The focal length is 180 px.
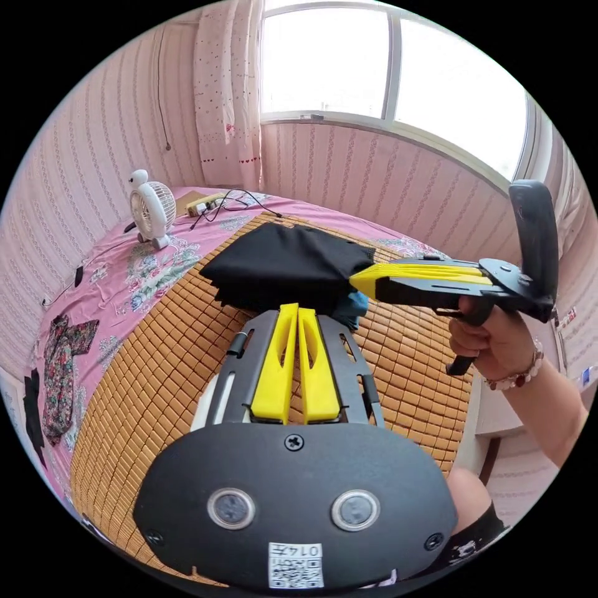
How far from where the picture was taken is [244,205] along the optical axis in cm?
62.0

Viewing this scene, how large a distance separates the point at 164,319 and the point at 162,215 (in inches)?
14.27

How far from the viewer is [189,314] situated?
333 millimetres

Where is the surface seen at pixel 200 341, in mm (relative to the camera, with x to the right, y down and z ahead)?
(-195, 68, 300)

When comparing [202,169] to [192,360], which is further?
[202,169]

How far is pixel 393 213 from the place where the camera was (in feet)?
3.026

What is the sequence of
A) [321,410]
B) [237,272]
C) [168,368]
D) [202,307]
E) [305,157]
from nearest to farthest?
[321,410] → [237,272] → [168,368] → [202,307] → [305,157]

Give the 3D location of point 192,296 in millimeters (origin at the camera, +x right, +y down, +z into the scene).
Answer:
(-252, -21, 358)

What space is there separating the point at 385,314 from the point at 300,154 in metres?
1.208

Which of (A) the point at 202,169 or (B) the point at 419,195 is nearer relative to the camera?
(B) the point at 419,195

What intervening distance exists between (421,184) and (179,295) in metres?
1.224

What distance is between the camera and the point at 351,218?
0.578 meters

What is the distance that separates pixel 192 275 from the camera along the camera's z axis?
1.300 ft

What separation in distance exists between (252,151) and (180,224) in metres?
0.822

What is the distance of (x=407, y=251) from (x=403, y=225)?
24.88 inches

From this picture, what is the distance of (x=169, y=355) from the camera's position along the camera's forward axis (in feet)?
0.907

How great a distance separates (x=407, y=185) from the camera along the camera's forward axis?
0.758 m

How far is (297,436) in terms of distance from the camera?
0.156ft

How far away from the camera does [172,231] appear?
20.60 inches

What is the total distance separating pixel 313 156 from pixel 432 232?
2.982ft

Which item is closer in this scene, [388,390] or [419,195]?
[388,390]

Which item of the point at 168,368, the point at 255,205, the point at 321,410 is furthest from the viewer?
the point at 255,205

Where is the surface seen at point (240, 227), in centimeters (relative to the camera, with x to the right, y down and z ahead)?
(-20.2, -25.7, 52.4)
